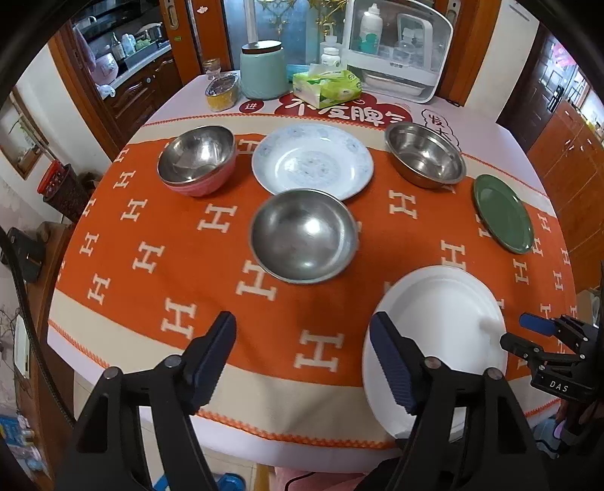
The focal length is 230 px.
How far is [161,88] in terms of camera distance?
1109mm

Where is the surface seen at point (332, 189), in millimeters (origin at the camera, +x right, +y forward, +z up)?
(46, 320, 95)

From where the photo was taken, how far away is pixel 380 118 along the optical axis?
422 millimetres

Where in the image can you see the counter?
[491,125]

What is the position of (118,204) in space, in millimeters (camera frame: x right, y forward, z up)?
(-341, 328, 97)

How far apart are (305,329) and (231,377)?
0.331ft

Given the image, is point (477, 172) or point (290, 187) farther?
point (477, 172)

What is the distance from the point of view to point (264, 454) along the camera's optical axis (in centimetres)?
18.8

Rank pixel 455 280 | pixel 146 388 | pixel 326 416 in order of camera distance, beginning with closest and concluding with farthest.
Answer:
pixel 146 388
pixel 326 416
pixel 455 280

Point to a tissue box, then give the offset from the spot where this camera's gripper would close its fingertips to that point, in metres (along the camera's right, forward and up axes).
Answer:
(327, 89), offset (0.055, 0.253, 0.376)

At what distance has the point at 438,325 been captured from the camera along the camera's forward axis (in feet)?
0.80

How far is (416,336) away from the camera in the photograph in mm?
237

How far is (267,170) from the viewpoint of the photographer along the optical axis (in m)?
0.33

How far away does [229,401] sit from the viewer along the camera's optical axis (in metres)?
0.21

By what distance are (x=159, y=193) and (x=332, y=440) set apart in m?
0.43

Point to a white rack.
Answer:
[396, 49]

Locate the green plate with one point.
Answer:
[504, 213]

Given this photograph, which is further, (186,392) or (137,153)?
(137,153)

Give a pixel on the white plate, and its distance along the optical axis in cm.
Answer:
(438, 332), 23.9 cm

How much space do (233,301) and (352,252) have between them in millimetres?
147

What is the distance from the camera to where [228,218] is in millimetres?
309

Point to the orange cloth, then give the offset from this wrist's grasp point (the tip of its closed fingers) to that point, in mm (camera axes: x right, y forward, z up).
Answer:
[181,227], offset (-172, 174, 77)

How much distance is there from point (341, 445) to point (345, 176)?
0.36 meters
